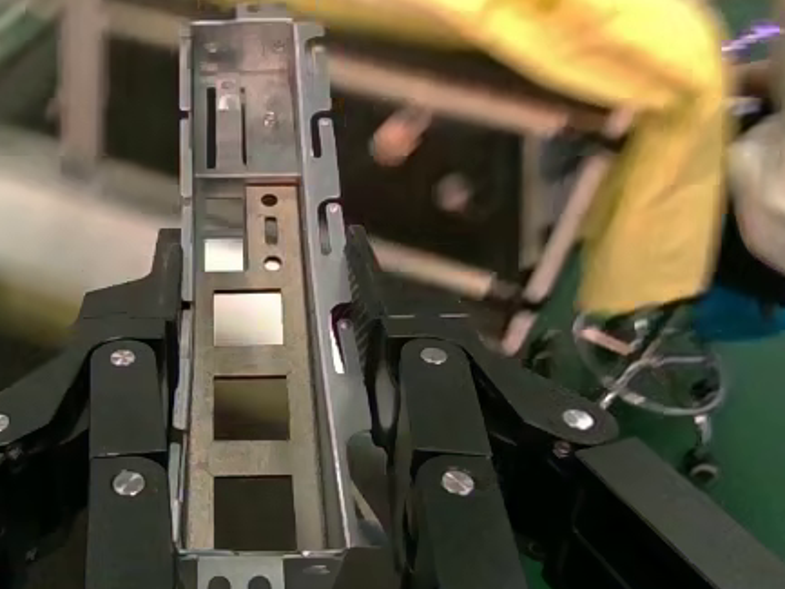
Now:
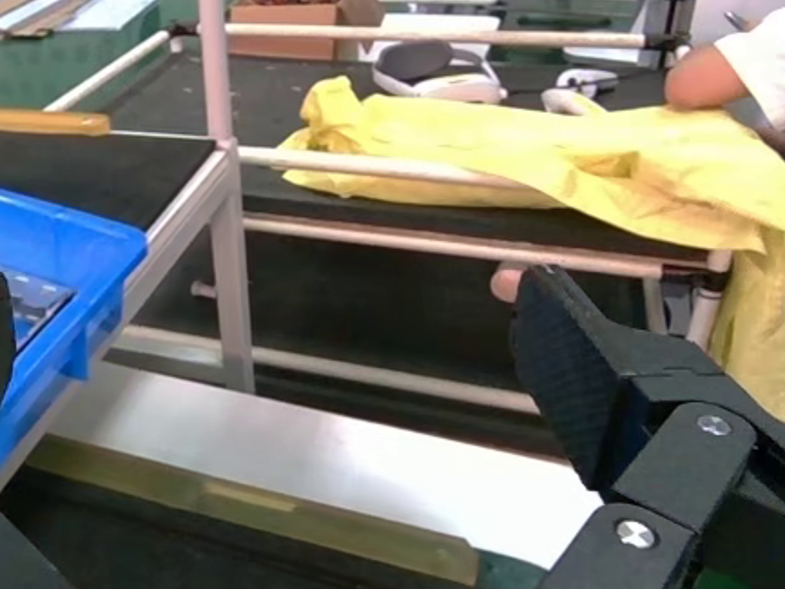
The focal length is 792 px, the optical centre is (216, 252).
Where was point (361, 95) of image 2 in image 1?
out of view
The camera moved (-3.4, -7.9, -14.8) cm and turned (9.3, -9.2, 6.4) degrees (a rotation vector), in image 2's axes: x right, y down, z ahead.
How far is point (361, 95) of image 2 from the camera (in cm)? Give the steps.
Same point in image 1: out of view, so can't triangulate
Estimated depth ≈ 150.1 cm
